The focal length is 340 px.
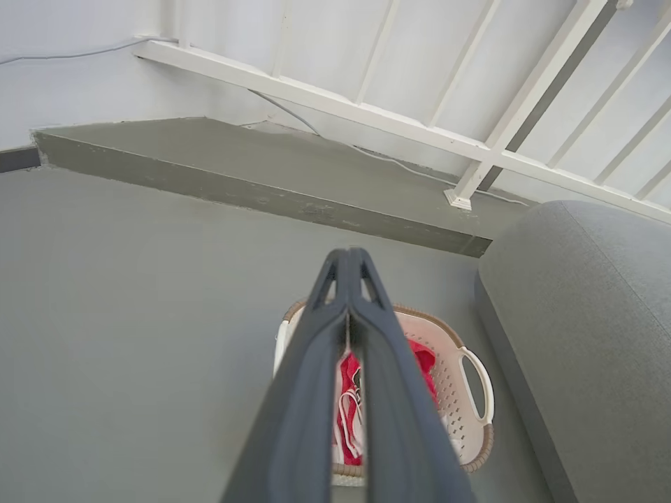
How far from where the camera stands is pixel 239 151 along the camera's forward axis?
82.8cm

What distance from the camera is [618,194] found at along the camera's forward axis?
3.375 feet

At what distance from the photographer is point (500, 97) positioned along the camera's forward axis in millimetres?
1046

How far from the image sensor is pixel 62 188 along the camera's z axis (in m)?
0.664

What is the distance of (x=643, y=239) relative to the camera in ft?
1.791

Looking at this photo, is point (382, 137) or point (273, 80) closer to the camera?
point (273, 80)

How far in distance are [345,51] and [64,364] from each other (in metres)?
0.944

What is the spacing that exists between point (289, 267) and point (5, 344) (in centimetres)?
45.5

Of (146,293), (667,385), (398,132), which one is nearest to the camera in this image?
(667,385)

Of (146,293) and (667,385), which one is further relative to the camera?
(146,293)

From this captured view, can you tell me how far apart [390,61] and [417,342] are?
31.10 inches

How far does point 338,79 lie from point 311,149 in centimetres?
22.6

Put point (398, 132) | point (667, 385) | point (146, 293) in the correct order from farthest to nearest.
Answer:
1. point (398, 132)
2. point (146, 293)
3. point (667, 385)

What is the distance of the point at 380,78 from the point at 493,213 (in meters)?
0.536

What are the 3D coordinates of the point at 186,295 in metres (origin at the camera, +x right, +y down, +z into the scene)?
(-0.259, 0.077, 0.598)

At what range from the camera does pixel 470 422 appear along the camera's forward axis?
1.534ft

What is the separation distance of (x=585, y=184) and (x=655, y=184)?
27.7cm

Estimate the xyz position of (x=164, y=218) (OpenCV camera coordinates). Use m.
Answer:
(-0.352, -0.069, 0.700)

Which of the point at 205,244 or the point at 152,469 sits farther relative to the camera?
the point at 205,244

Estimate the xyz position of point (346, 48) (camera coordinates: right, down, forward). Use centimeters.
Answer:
(3.0, -56.5, 92.5)

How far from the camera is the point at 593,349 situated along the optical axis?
1.566 ft

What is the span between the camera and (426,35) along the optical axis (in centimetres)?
91.0

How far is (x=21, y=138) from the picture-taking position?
0.631 metres
